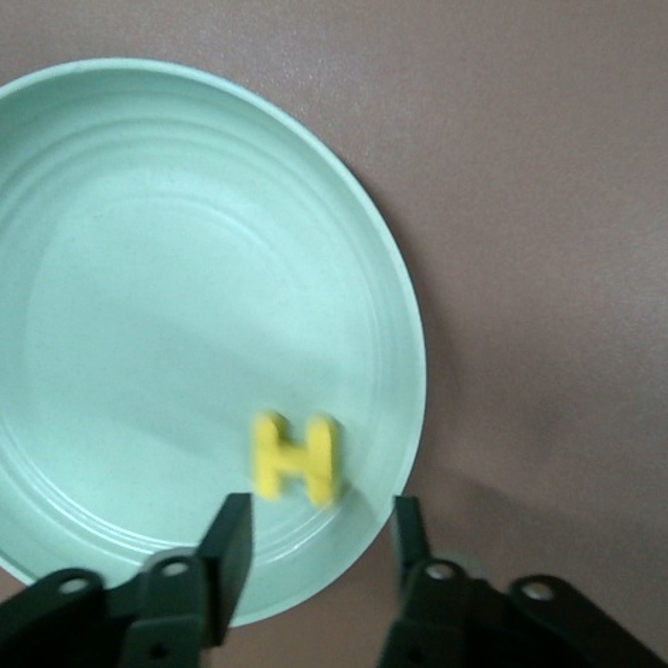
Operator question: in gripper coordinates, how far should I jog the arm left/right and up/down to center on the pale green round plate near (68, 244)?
The sideways and vertical offset from the gripper's axis to the pale green round plate near (68, 244) is 0.097 meters left and 0.092 meters up.
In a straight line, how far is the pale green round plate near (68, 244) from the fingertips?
From the end effector fingertips to the pale green round plate near (68, 244) it is 0.143 meters.
